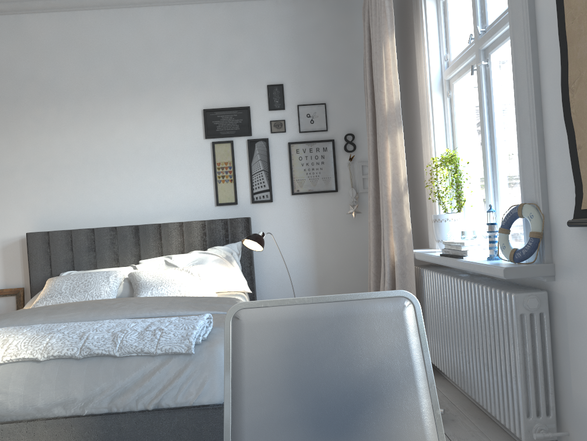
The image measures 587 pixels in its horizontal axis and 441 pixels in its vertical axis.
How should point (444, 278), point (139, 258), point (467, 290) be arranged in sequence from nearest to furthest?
point (467, 290) → point (444, 278) → point (139, 258)

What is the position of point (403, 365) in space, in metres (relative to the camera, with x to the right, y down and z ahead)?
(0.23, 0.30, 1.07)

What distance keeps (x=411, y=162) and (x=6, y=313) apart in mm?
2704

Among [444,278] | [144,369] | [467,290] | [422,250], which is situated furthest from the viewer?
[422,250]

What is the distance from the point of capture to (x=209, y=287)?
3.33 m

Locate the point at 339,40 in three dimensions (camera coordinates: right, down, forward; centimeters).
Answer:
(37, -142, 412)

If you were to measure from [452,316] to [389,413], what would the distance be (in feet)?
5.36

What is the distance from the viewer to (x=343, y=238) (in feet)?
13.5

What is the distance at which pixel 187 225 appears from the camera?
12.8 ft

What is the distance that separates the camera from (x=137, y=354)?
1891 mm

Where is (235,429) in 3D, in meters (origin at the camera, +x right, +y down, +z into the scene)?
(-0.12, 0.42, 1.04)

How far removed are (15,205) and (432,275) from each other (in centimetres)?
318

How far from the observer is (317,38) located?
4120 millimetres

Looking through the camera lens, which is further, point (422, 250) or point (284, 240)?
point (284, 240)

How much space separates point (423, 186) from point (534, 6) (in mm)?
1633

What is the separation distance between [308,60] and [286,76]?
0.22 m

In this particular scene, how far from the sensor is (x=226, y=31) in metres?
4.09

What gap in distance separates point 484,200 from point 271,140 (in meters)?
1.87

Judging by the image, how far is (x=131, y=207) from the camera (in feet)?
13.3

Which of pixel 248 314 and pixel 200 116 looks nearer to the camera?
pixel 248 314

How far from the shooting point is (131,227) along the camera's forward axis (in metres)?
3.88

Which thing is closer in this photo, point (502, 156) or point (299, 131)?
point (502, 156)

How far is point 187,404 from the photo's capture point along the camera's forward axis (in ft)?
6.21
